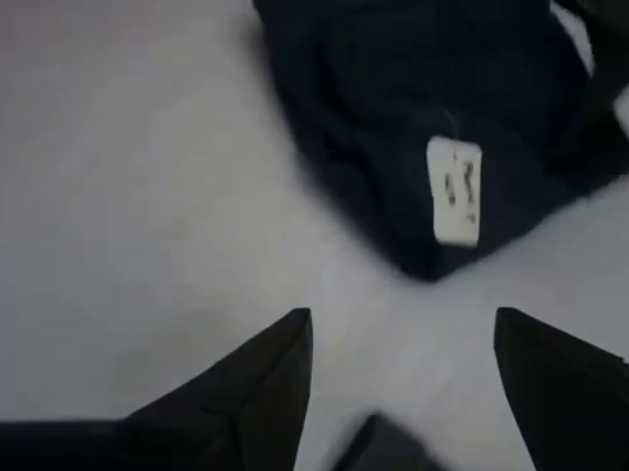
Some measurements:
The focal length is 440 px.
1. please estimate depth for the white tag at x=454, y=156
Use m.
It's about 0.24 metres away.
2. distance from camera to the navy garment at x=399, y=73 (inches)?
Looks like 9 inches.
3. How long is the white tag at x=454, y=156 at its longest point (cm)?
That's around 6 centimetres.
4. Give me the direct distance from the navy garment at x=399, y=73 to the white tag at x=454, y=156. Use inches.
~2 inches
